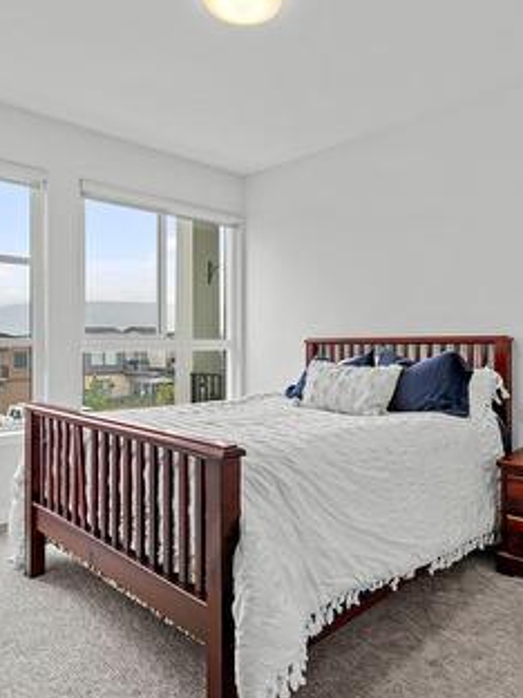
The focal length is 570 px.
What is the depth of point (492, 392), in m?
3.107
